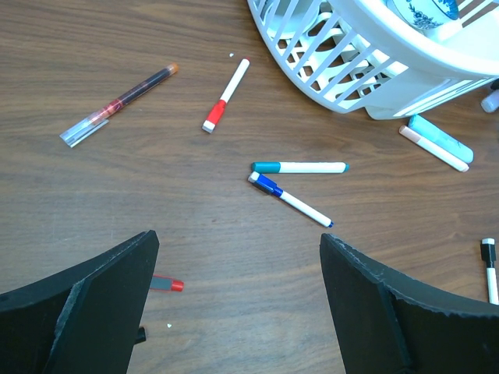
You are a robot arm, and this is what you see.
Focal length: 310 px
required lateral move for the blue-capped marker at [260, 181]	right
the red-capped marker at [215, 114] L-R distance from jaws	left: 0.033 m
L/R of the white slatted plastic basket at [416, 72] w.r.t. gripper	right
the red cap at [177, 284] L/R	left
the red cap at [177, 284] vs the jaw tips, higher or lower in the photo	lower
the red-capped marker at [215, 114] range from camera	0.332 m
